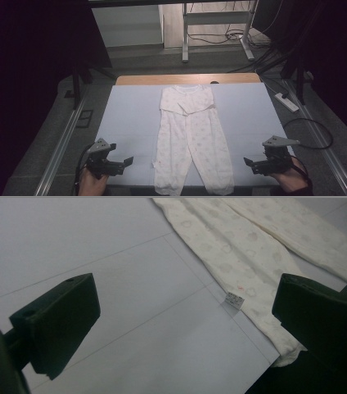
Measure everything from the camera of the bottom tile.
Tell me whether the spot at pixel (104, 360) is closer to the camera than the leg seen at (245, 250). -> Yes
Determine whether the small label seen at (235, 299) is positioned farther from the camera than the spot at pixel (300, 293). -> Yes
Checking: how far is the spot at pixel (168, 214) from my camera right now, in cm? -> That's 25.8 centimetres.
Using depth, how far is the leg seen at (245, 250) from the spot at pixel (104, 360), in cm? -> Around 22.6 centimetres, point to point.
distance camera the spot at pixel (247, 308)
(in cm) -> The camera is 20.5 centimetres from the spot at pixel (247, 308).
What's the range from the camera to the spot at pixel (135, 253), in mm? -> Close to 219 millimetres.
